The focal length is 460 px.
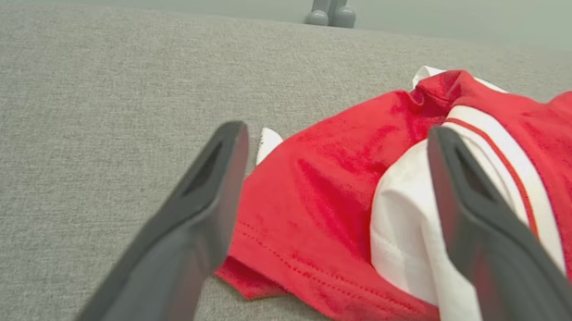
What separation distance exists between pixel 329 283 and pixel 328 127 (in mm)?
98

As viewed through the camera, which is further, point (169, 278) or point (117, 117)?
point (117, 117)

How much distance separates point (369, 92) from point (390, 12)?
49.1cm

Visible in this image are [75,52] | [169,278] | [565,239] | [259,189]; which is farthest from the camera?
[75,52]

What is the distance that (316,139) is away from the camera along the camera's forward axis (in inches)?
10.10

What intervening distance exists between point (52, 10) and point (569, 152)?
0.37 metres

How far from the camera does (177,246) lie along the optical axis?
75 mm

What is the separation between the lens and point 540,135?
199 mm

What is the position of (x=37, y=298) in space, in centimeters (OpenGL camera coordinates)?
(-9.7, -5.4, -18.9)

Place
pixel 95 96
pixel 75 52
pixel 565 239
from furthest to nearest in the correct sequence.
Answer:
pixel 75 52 > pixel 95 96 > pixel 565 239

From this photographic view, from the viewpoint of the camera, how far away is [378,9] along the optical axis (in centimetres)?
75.0

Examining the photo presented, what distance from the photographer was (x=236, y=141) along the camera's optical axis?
97mm

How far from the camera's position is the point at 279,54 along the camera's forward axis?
35.5 cm

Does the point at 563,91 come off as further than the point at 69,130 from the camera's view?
Yes

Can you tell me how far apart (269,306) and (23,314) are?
0.10 meters

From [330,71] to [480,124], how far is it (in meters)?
0.16

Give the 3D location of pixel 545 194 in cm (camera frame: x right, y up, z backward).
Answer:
(11.1, -1.5, -18.6)

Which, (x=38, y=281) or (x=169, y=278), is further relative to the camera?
(x=38, y=281)

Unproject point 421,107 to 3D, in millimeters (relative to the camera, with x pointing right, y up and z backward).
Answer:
(86, 34, -280)

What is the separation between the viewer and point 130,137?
0.838 feet

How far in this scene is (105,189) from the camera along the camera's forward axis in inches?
9.02

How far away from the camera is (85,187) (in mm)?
228

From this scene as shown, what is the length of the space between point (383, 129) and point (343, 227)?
2.77 inches
